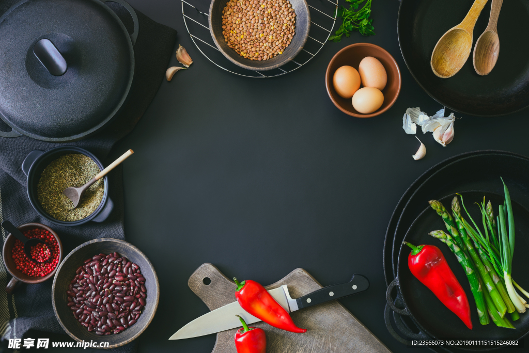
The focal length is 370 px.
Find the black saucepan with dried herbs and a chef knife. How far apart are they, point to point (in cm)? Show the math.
Black saucepan with dried herbs: pixel (62, 177), depth ≈ 60.2 cm
Chef knife: pixel (280, 297), depth ≈ 59.5 cm
Difference in the image plane ≈ 40.1 cm
Depth difference = 60.2 - 59.5 = 0.7 cm
Distance = sqrt(difference in the image plane^2 + depth difference^2) = sqrt(40.1^2 + 0.7^2) = 40.1 cm
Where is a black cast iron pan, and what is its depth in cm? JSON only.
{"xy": [405, 201], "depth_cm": 61.3}
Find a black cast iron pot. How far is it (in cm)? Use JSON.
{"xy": [37, 170], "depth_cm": 58.7}
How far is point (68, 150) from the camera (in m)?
0.596
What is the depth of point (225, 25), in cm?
62.3
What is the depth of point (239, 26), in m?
0.621
